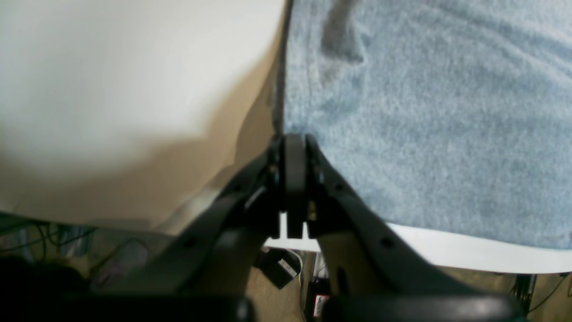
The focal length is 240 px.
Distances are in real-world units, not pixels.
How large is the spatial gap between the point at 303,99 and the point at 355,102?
0.05 m

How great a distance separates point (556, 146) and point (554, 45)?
0.10m

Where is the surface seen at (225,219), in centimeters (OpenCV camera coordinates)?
(-1.9, 1.6, 7.1)

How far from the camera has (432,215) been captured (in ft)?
0.66

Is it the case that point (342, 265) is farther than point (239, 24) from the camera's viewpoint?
No

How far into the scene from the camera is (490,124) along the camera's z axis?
21.2 cm

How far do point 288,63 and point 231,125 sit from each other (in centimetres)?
5.7

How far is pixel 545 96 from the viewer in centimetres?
22.6

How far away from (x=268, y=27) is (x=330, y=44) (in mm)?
45

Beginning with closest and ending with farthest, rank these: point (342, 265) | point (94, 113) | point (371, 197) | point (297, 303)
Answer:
point (342, 265) < point (94, 113) < point (371, 197) < point (297, 303)

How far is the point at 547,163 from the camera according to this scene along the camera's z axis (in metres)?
0.22

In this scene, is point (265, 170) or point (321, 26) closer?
point (265, 170)

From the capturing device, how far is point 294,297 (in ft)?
3.40

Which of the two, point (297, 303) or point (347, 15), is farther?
point (297, 303)

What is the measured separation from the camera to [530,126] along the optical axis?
221 millimetres

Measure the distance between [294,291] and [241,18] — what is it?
1089 millimetres

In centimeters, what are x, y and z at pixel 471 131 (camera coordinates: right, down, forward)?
(15.6, -2.8, 20.8)

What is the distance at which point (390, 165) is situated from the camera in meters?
0.19

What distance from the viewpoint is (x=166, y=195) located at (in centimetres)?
15.3

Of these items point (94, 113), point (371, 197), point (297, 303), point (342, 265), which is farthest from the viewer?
point (297, 303)

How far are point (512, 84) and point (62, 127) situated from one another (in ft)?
1.12

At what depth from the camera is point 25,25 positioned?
124mm

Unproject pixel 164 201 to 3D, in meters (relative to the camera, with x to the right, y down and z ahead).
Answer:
(-0.079, 0.024, 0.153)
